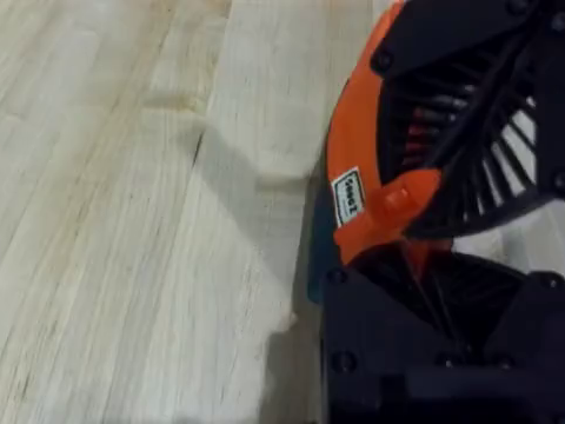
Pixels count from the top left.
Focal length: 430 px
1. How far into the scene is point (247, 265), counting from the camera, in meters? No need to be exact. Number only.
0.28
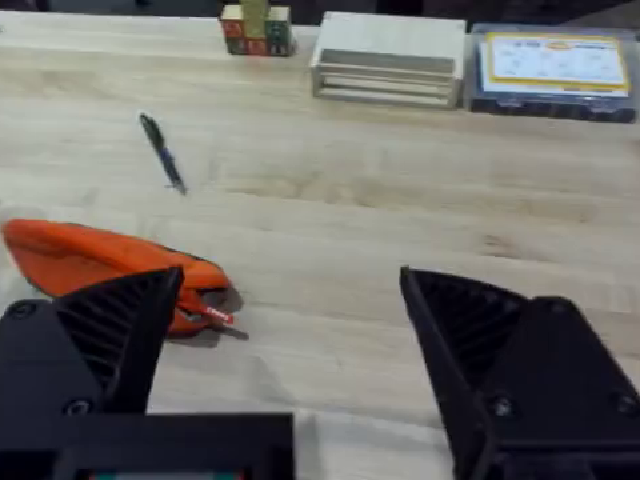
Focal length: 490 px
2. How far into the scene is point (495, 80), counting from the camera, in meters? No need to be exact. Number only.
0.60
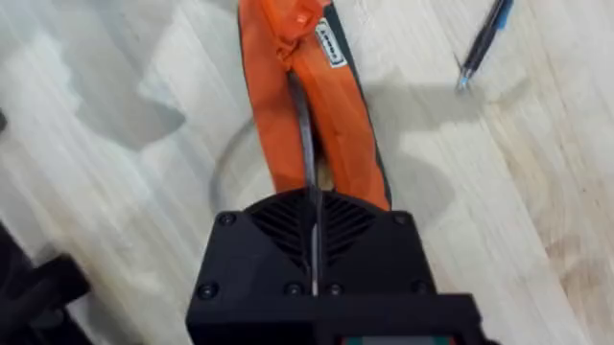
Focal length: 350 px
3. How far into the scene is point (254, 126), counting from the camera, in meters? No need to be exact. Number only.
0.31
